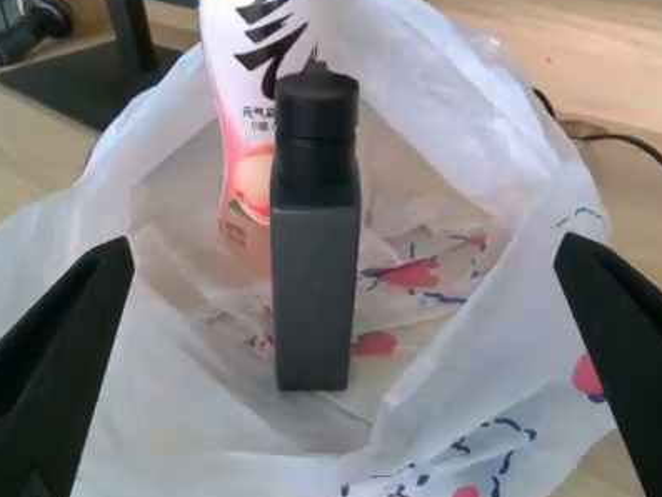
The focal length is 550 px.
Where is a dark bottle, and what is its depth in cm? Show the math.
Pixel: (315, 215)
Edges: (270, 226), (359, 226)
Apparent span = 359 - 270 = 89 px
Actual span ≈ 3.2 cm
Depth = focal length · actual span / apparent span = 550 · 3.2 / 89 = 19.8 cm
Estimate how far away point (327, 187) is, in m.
0.20
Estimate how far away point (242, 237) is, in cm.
30.9
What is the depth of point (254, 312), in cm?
30.0
